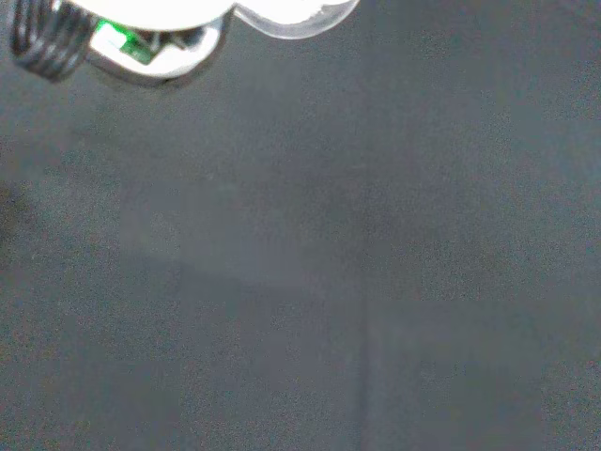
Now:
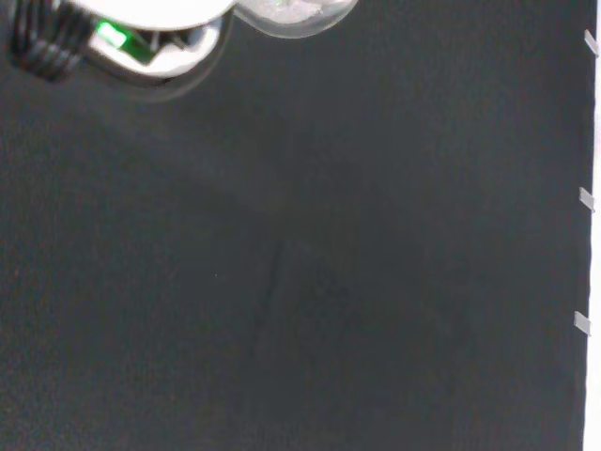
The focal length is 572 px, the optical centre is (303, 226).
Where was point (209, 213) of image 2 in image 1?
[276, 318]
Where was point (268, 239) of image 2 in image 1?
[349, 331]
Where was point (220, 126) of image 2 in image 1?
[270, 227]
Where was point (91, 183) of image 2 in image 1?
[145, 315]
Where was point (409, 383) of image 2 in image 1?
out of view
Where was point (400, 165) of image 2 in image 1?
[490, 218]
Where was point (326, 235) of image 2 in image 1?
[418, 312]
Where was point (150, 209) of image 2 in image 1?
[211, 328]
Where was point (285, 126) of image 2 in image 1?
[342, 210]
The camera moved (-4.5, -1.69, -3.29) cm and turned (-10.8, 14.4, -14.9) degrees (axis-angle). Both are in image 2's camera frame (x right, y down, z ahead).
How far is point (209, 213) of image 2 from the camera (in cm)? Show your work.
Same point in image 1: (276, 318)
Lens distortion: small
Without the rotation = (276, 318) rotated by (10.8, -14.4, 14.9) degrees = (120, 182)
Shift in x = 120 - 209 = -89 px
Pixels from centre = 120 - 303 = -183 px
Depth = (focal length * move right - pixels from centre * move ahead) / shift = (572 * (-4.5) - (-183) * (-3.29)) / (-89) = (-2574 - 602.07) / (-89) = -3176.07 / (-89) = 35.7 cm
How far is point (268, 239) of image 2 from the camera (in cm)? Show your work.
Same point in image 1: (349, 331)
Lens distortion: small
Without the rotation = (349, 331) rotated by (10.8, -14.4, 14.9) degrees = (191, 213)
Shift in x = 191 - 268 = -77 px
Pixels from centre = 191 - 303 = -112 px
Depth = (focal length * move right - pixels from centre * move ahead) / shift = (572 * (-4.5) - (-112) * (-3.29)) / (-77) = (-2574 - 368.48) / (-77) = -2942.48 / (-77) = 38.2 cm
